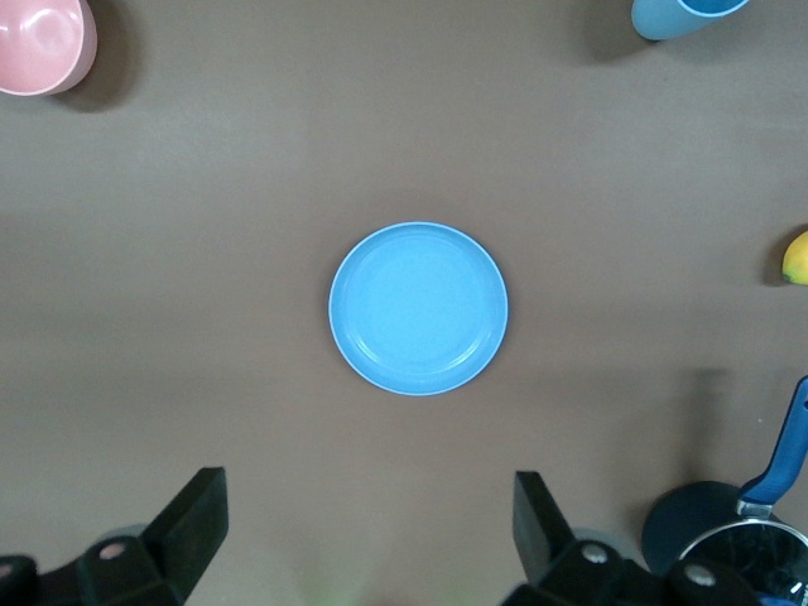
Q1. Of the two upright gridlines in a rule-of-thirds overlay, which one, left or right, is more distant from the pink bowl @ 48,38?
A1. Right.

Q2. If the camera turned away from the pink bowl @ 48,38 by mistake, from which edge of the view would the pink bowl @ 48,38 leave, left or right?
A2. Left.

